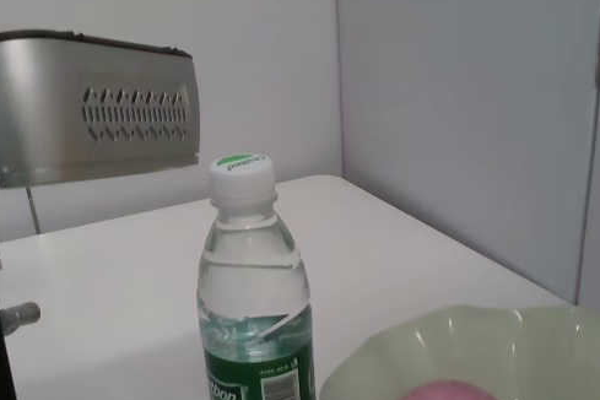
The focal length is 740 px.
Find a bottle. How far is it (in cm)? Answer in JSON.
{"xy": [253, 286], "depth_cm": 37.2}
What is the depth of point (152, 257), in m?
0.718
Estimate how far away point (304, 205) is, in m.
0.807
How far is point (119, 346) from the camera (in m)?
0.570
